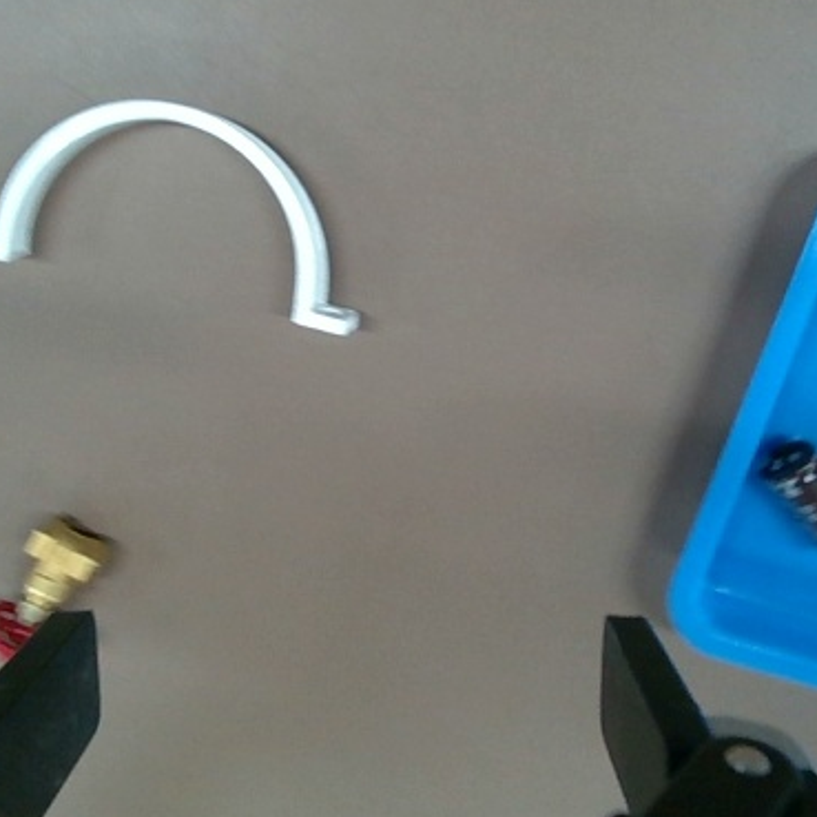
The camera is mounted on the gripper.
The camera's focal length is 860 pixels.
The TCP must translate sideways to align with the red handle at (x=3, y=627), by 20.8 cm left.
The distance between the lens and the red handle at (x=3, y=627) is 46.3 cm.
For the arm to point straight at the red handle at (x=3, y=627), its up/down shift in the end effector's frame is 12.2 cm down.
